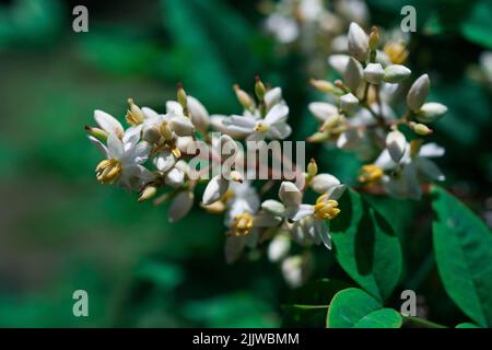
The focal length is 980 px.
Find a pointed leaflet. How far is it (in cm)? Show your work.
Location: (366, 246)
Opposite edges: (343, 195), (388, 295)
Size in pixels = √((388 - 343)² + (295 - 195)²) = 110 px
Real size ≈ 2.2 cm
Depth = focal length × real size / size in pixels = 980 × 2.2 / 110 = 19.6 cm
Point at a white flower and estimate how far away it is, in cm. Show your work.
Location: (244, 220)
Opposite edges: (236, 259), (248, 183)
Size in pixels = √((248 - 236)² + (259 - 183)²) = 77 px
Real size ≈ 1.6 cm
Depth = focal length × real size / size in pixels = 980 × 1.6 / 77 = 20.4 cm
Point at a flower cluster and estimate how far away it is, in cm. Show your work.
Location: (264, 119)
Opposite edges: (100, 182), (444, 109)
Size in pixels = √((444 - 100)² + (182 - 109)²) = 352 px
Real size ≈ 7.4 cm
Depth = focal length × real size / size in pixels = 980 × 7.4 / 352 = 20.6 cm
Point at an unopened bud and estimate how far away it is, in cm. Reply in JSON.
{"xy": [418, 93], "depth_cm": 20.4}
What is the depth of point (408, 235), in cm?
23.9
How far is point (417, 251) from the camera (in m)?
0.239
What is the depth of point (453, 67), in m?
0.268
